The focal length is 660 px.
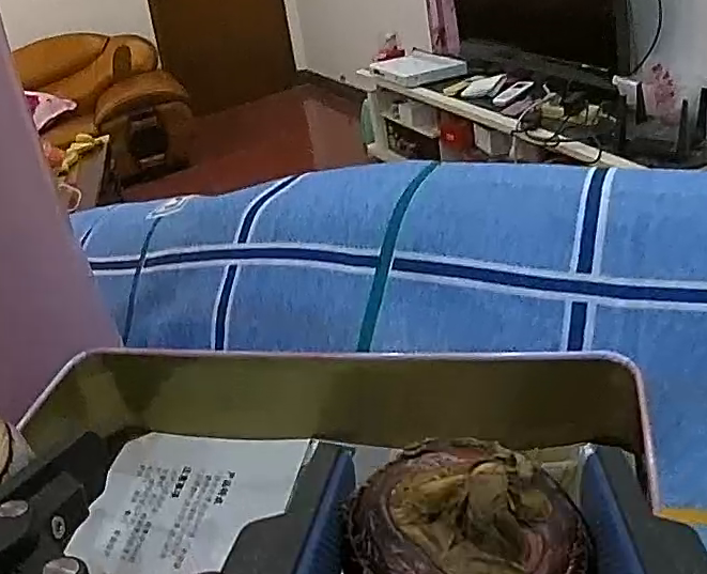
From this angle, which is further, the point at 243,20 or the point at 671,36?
the point at 243,20

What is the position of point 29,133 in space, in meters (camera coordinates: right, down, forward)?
(-0.142, -0.065, 0.254)

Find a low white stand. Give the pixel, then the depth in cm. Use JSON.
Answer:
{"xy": [510, 122], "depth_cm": 157.7}

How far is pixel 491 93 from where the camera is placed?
1.785 metres

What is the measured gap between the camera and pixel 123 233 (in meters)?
0.373

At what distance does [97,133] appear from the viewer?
2907 millimetres

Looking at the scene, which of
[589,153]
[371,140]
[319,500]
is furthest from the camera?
[371,140]

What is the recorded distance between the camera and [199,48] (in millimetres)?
4001

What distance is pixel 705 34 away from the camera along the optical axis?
1.315 meters

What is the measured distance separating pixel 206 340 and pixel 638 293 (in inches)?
7.40

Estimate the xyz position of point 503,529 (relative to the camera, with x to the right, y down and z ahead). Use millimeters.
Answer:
(22, 38, 95)

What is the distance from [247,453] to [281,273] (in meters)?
0.083

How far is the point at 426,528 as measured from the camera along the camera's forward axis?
0.098 metres

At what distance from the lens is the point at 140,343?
0.328 metres

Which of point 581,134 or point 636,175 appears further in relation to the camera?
point 581,134

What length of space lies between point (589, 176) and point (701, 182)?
0.154ft

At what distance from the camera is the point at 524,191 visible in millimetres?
261

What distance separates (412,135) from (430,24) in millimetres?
458
